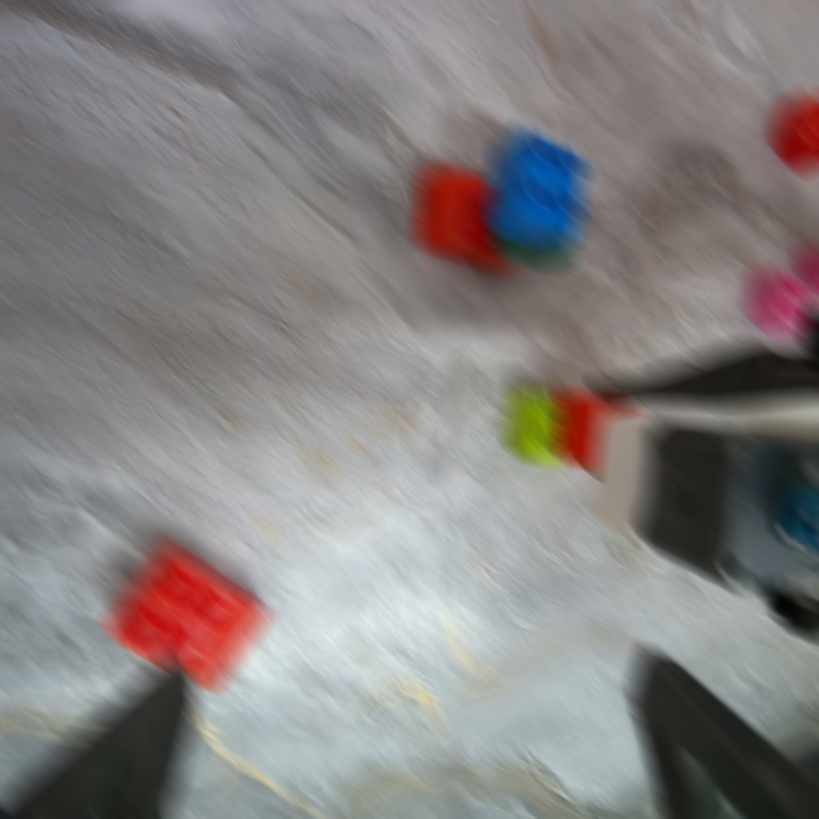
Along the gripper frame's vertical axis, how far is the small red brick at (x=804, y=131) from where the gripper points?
0.109 m up.

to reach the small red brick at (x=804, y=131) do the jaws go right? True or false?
True.

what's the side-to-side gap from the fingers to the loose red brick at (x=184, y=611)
0.083 m left.

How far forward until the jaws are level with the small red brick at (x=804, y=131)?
Approx. 0.317 m.

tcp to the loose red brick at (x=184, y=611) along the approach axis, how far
Approx. 0.057 m.

